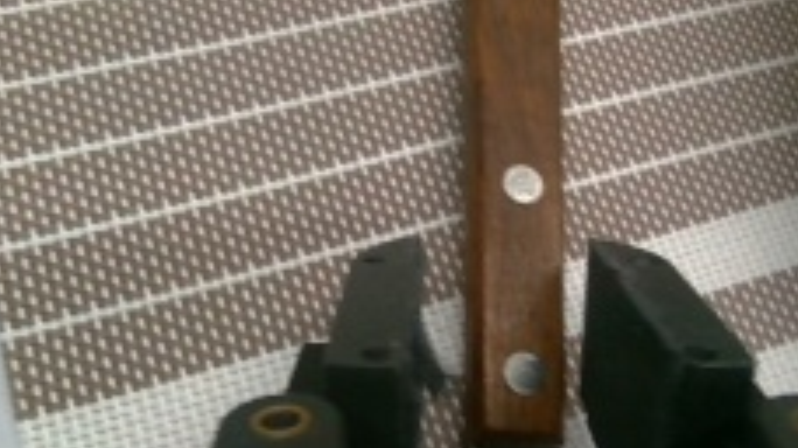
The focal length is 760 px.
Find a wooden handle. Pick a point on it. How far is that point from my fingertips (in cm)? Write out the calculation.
Where the fingertips would meet: at (495, 307), depth ≈ 11.2 cm
Wooden handle: at (516, 358), depth ≈ 9.6 cm
Forward = object depth - fingertip depth = 9.6 - 11.2 = -1.6 cm
Right of the fingertips ≈ 0.1 cm
Down from the fingertips ≈ 0.6 cm
Distance = √(forward² + right² + down²) = √((-1.6)² + 0.1² + 0.6²) = 1.7 cm
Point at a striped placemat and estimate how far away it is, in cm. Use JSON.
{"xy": [197, 22], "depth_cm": 12.4}
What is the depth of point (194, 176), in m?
0.116
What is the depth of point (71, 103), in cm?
11.7
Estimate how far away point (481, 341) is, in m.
0.097
